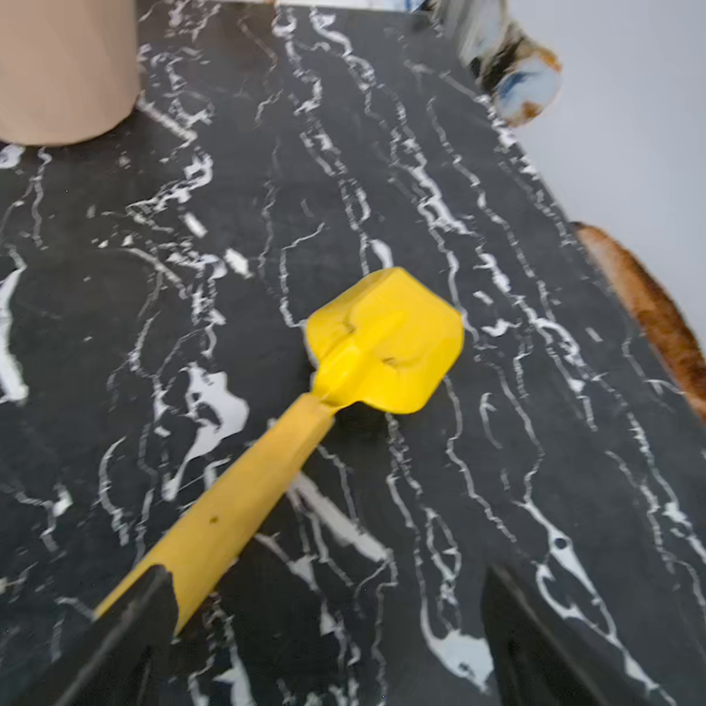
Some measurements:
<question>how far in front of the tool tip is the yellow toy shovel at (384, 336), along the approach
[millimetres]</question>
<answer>104</answer>
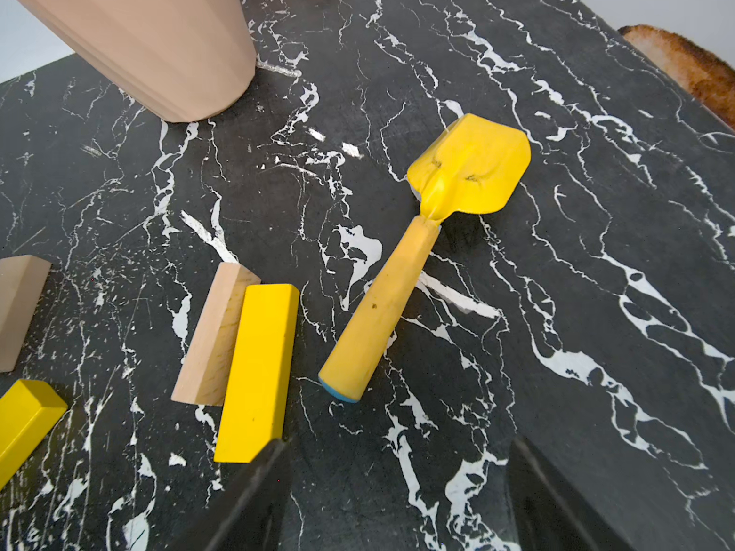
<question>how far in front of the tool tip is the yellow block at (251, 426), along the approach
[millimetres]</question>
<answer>51</answer>
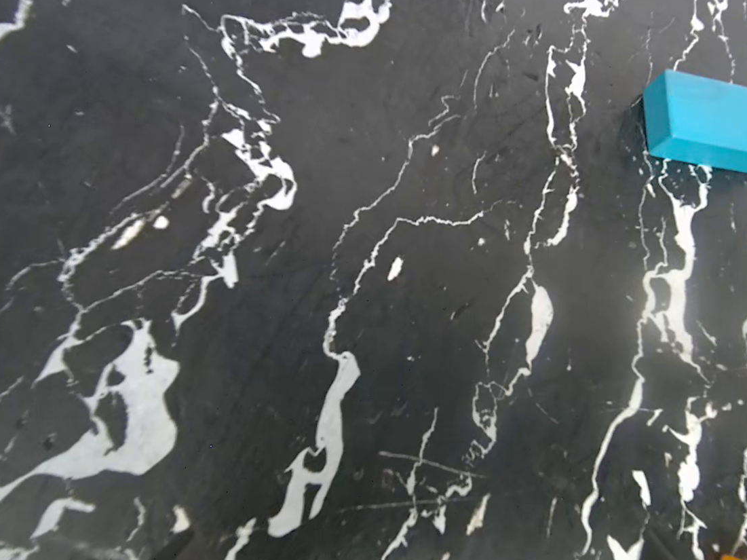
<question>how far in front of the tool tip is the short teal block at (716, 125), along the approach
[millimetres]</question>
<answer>134</answer>
